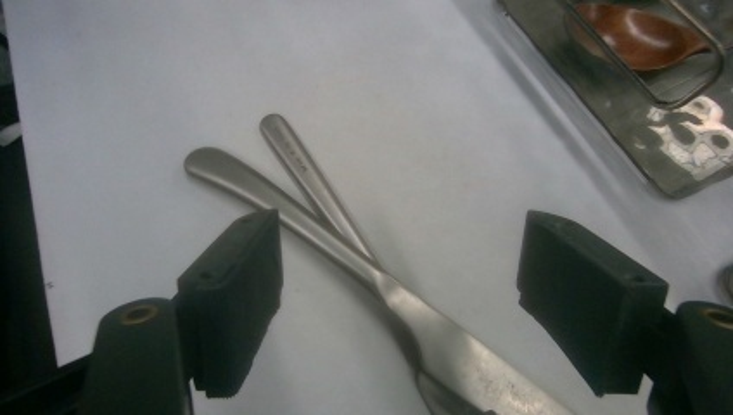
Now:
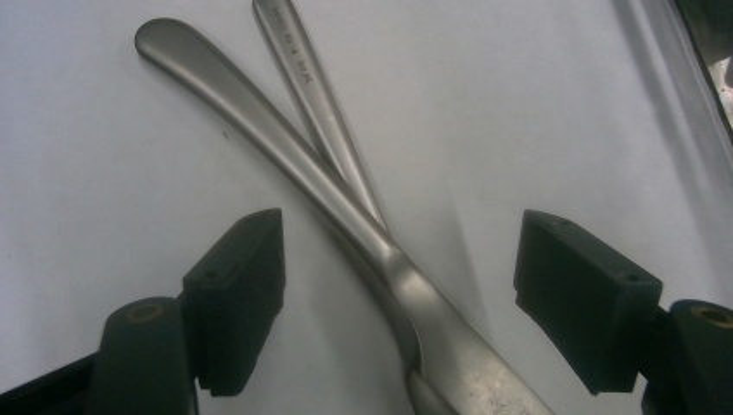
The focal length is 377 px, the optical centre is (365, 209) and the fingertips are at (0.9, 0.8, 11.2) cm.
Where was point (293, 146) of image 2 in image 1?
[299, 214]
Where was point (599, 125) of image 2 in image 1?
[524, 162]
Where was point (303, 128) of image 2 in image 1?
[306, 202]
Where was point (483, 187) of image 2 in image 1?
[446, 222]
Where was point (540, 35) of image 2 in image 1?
[466, 109]
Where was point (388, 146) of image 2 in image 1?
[369, 204]
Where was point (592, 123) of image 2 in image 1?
[519, 161]
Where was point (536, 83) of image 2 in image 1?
[471, 142]
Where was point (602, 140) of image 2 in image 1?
[530, 172]
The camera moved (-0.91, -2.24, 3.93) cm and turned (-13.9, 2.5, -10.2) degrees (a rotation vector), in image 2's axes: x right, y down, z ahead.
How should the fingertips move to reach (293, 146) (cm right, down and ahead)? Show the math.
Match in image 1: (299, 214)
Lens distortion: small
Without the rotation = (299, 214) rotated by (13.9, -2.5, 10.2) degrees = (288, 107)
Disparity in y = 107 - 146 = -39 px
Pixels from centre = 107 - 209 = -102 px
Depth = (focal length · move down - pixels from centre · move ahead) / disparity = (377 · (-2.24) - (-102) · 3.93) / (-39) = (-844.48 - (-400.86)) / (-39) = -443.62 / (-39) = 11.4 cm
Right of the camera = (x - centre x) · depth / focal length = (293 - 365) · 11.4 / 377 = -2.2 cm
Down from the camera = (y - centre y) · depth / focal length = (146 - 209) · 11.4 / 377 = -1.9 cm
From the fingertips = (right, down, depth) - fingertips = (-2.2, -1.9, 11.4) - (0.9, 0.8, 11.2) = (-3.1, -2.7, 0.2) cm
If I closed now, would that point be between the fingertips? no
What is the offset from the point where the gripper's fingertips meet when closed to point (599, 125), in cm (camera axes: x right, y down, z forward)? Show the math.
Match in image 1: (524, 162)
Lens distortion: small
Without the rotation = (524, 162) rotated by (13.9, -2.5, 10.2) degrees = (527, 96)
Disparity in x = 527 - 599 = -72 px
Pixels from centre = 527 - 365 = 162 px
Depth = (focal length · move right - pixels from centre · move ahead) / disparity = (377 · (-0.91) - 162 · 3.93) / (-72) = (-343.07 - 636.66) / (-72) = -979.73 / (-72) = 13.6 cm
Right of the camera = (x - centre x) · depth / focal length = (599 - 365) · 13.6 / 377 = 8.4 cm
Down from the camera = (y - centre y) · depth / focal length = (125 - 209) · 13.6 / 377 = -3.0 cm
From the fingertips = (right, down, depth) - fingertips = (8.4, -3.0, 13.6) - (0.9, 0.8, 11.2) = (7.5, -3.8, 2.4) cm
If I closed now, would that point be between the fingertips? no
